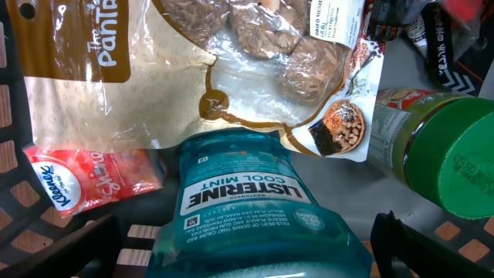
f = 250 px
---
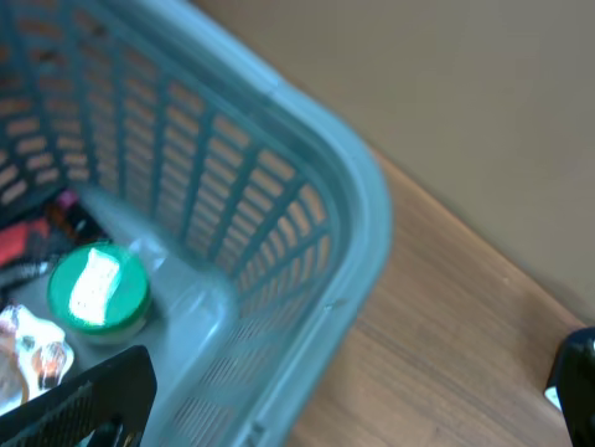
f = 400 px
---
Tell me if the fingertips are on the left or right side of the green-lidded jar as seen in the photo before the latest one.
Left.
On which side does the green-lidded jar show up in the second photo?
Left.
